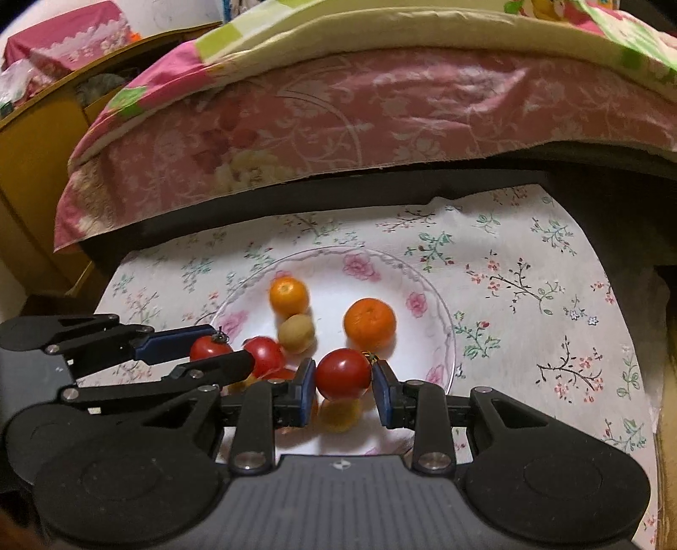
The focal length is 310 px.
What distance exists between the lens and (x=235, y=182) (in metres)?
0.302

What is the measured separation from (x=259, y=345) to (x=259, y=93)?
0.759 ft

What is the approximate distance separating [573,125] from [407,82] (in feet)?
0.558

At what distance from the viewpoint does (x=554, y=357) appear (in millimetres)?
185

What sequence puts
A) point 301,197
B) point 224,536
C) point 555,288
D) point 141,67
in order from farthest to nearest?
point 141,67 → point 301,197 → point 555,288 → point 224,536

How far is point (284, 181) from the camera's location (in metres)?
0.296

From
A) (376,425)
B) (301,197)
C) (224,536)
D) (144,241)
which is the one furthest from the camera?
(144,241)

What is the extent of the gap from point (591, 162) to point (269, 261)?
0.361m

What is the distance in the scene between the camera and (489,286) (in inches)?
9.27

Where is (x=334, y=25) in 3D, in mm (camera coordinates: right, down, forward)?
(-6, -234, 200)

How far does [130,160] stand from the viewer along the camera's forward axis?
0.303 meters

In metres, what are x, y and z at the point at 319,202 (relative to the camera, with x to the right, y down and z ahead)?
(-0.023, -0.095, 0.318)

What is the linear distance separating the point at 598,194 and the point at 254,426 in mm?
393

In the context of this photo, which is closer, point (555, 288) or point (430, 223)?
point (555, 288)

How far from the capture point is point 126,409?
0.318 ft

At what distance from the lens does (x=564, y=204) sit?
0.890ft

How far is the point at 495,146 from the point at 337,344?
22.3 cm

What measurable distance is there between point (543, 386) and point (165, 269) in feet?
1.313

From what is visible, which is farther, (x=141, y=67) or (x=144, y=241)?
(x=141, y=67)

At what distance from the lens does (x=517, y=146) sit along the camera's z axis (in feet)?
0.773

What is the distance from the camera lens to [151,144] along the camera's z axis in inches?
11.29

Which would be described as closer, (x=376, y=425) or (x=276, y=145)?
(x=376, y=425)

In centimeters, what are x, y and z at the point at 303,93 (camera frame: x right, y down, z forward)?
(-3.5, -18.3, 24.6)
